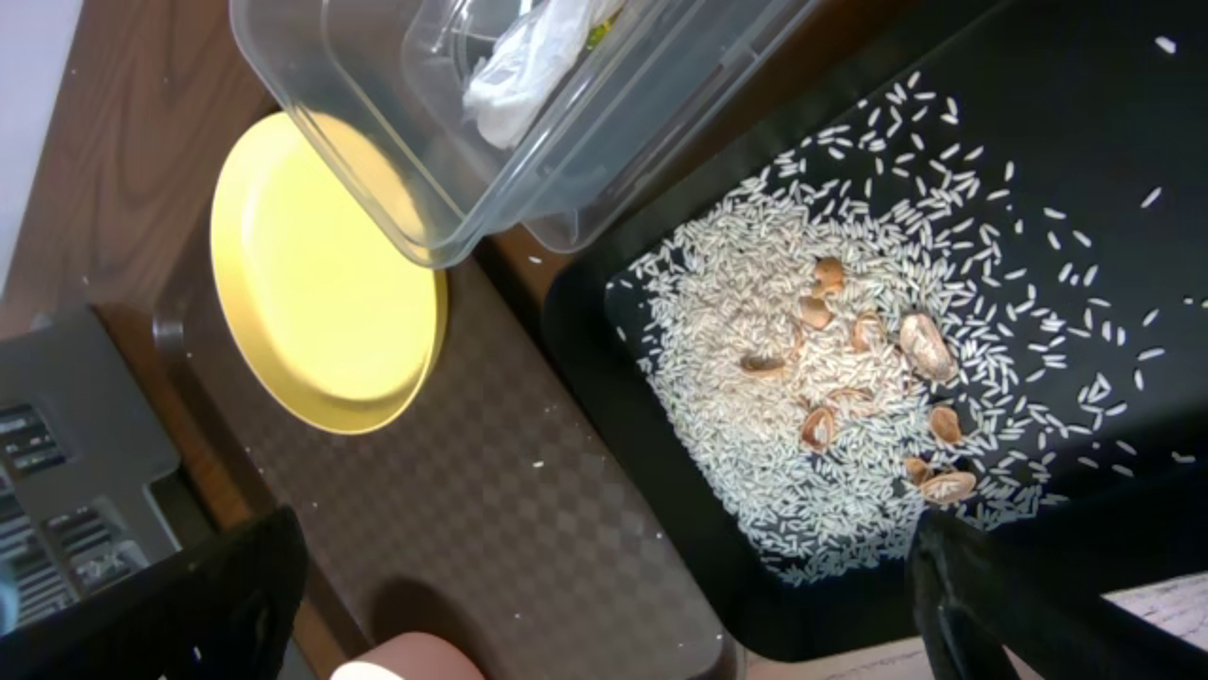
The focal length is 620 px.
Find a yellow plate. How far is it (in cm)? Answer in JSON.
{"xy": [333, 308], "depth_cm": 37.3}
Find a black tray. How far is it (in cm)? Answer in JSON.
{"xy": [1067, 53], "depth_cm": 19.2}
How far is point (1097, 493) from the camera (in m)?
0.217
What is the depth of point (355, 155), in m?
0.219
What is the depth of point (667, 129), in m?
0.250
